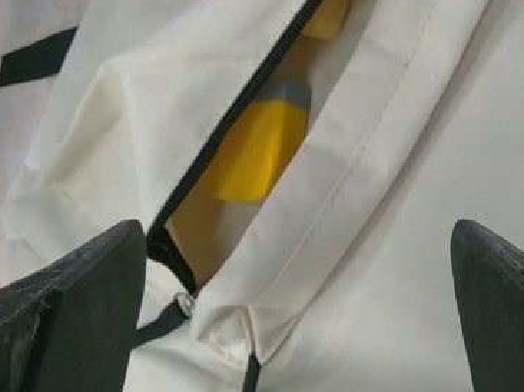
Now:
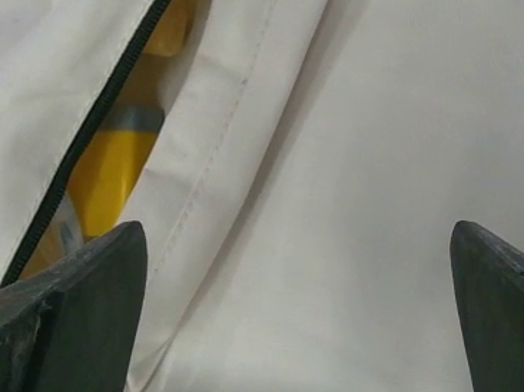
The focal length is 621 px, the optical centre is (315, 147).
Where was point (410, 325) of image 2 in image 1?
out of view
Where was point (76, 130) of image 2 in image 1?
[239, 94]
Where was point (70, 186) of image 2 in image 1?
[221, 150]
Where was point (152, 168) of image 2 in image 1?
[311, 142]
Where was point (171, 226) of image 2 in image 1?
[323, 199]
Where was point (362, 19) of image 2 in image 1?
out of view
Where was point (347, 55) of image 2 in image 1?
[506, 42]
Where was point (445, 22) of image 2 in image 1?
out of view
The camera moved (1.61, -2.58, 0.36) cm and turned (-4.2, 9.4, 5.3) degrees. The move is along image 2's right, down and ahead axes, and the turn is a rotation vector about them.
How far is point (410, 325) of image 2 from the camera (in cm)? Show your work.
Match in image 1: out of view, so can't triangulate
Estimated depth ≈ 21.5 cm
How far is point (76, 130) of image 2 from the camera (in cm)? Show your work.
Match in image 1: (239, 94)
Lens distortion: small
Without the rotation = (239, 94) rotated by (4.2, -9.4, -5.3) degrees = (124, 57)
Disparity in y = 57 - 130 = -73 px
Pixels from centre = 57 - 147 = -90 px
Depth = (focal length · move down - pixels from centre · move ahead) / disparity = (621 · (-2.58) - (-90) · 0.36) / (-73) = (-1602.18 - (-32.4)) / (-73) = -1569.78 / (-73) = 21.5 cm
